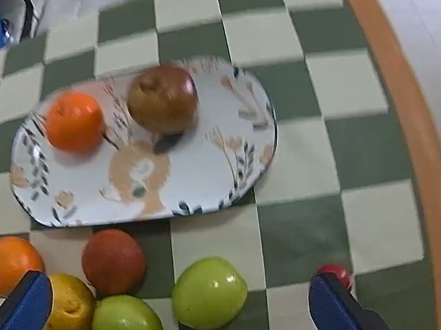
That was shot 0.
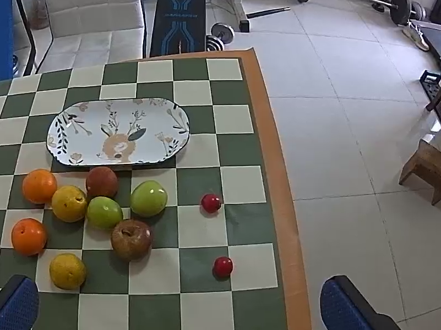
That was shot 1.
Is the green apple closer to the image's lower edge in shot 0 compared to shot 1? Yes.
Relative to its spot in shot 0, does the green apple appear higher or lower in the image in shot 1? Higher.
